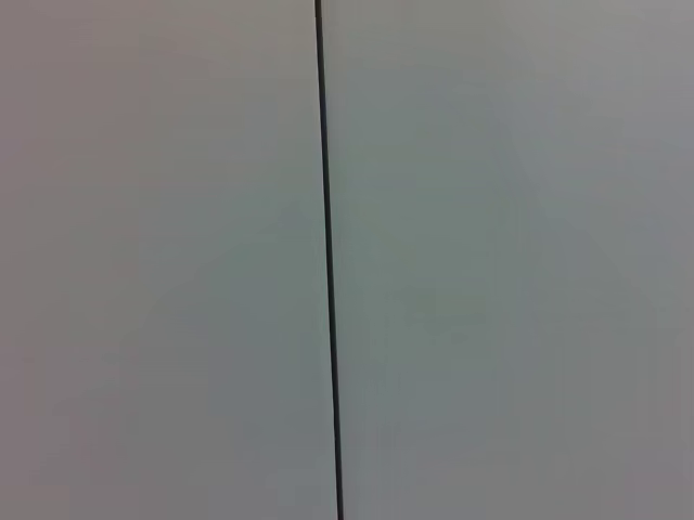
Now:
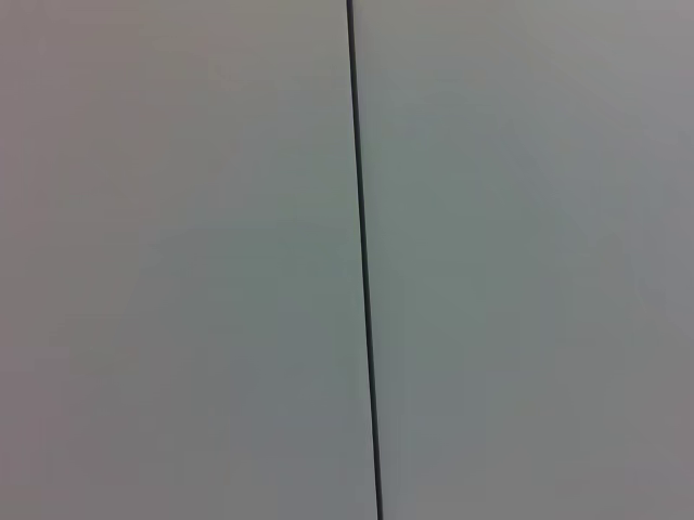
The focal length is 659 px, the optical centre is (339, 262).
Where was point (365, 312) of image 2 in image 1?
[328, 283]
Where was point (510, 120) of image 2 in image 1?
[480, 86]
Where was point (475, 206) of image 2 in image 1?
[443, 174]
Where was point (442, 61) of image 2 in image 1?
[411, 22]
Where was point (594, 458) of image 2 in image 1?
[563, 437]
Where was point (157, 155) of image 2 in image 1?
[109, 112]
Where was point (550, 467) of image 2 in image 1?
[517, 446]
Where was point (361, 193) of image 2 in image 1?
[325, 158]
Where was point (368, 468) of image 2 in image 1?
[327, 445]
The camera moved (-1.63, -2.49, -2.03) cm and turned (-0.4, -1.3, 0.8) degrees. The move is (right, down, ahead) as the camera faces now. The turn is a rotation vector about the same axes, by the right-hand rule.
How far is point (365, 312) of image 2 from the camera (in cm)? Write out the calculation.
Match in image 1: (328, 283)
Lens distortion: small
Without the rotation = (328, 283) rotated by (0.4, 1.3, -0.8) degrees = (343, 278)
Shift in y = 278 - 312 = -34 px
Pixels from centre = 278 - 262 = 16 px
Depth = (focal length * move down - pixels from centre * move ahead) / shift = (659 * (-2.49) - 16 * (-2.03)) / (-34) = (-1640.91 - (-32.48)) / (-34) = -1608.43 / (-34) = 47.3 cm
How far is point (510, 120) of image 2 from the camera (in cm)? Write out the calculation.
Match in image 1: (480, 86)
Lens distortion: small
Without the rotation = (480, 86) rotated by (0.4, 1.3, -0.8) degrees = (493, 78)
Shift in y = 78 - 120 = -42 px
Pixels from centre = 78 - 262 = -184 px
Depth = (focal length * move down - pixels from centre * move ahead) / shift = (659 * (-2.49) - (-184) * (-2.03)) / (-42) = (-1640.91 - 373.52) / (-42) = -2014.43 / (-42) = 48.0 cm
